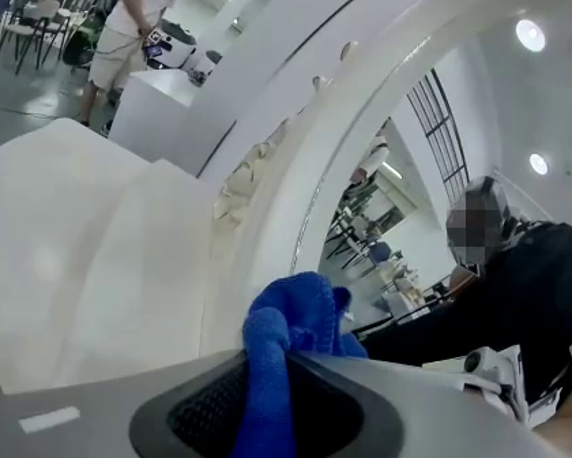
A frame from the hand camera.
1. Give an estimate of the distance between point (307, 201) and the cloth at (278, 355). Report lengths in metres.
0.128 m
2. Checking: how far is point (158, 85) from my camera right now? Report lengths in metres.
0.890 m
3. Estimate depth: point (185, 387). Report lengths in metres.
0.056 m
